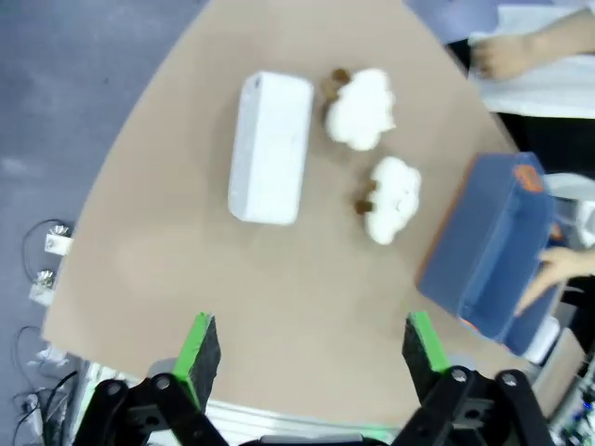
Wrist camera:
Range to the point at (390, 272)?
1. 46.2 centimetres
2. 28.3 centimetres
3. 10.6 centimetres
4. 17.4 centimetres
1
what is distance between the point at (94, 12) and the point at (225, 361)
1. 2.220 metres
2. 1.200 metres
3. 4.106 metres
2
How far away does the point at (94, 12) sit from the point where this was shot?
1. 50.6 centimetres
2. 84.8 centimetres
2
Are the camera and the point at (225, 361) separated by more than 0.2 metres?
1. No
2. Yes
2
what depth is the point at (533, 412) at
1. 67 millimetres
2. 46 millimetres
1
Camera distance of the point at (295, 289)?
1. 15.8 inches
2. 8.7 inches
1
